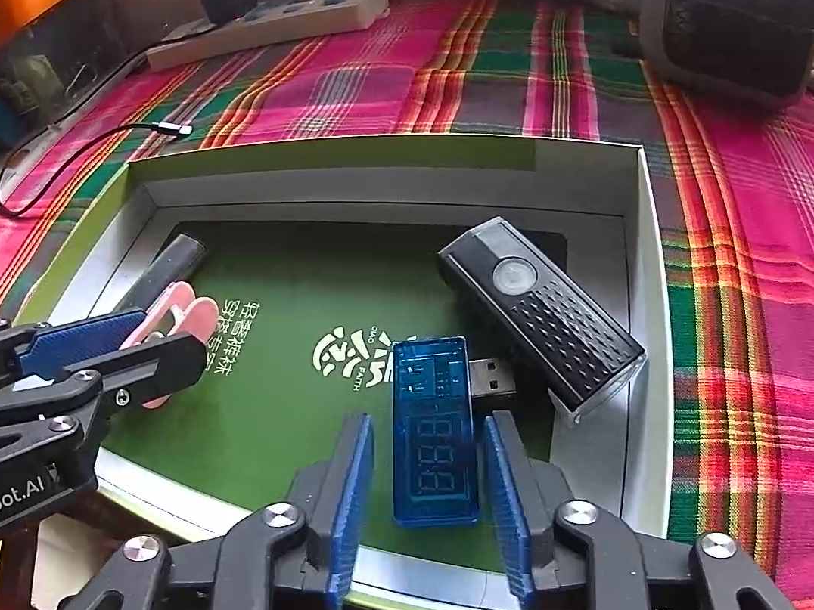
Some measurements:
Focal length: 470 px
Q1. Not the length, the width: how wide is the blue USB meter @ 433,410?
A1. 0.8 in.

Q2. How far does the camera sit from the blue USB meter @ 433,410?
A2. 4.8 in.

